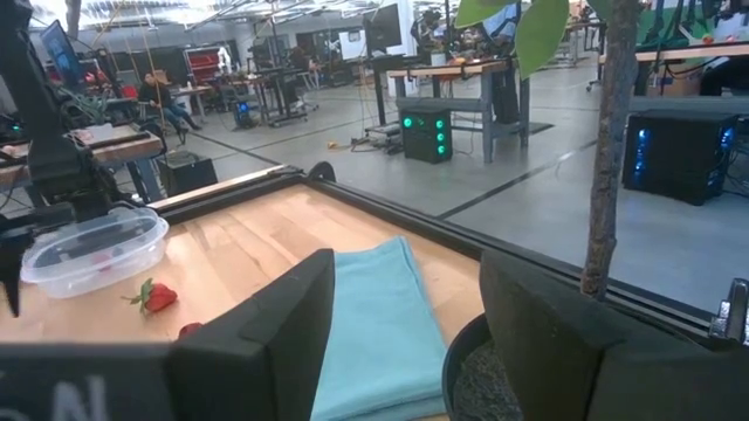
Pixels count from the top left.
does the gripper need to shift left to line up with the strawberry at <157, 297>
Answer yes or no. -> Yes
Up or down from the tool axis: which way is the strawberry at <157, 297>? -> Down
